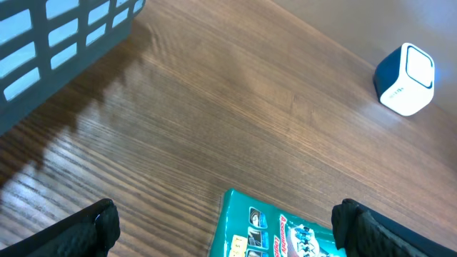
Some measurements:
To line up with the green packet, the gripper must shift right.
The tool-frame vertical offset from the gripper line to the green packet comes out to 9 cm down.
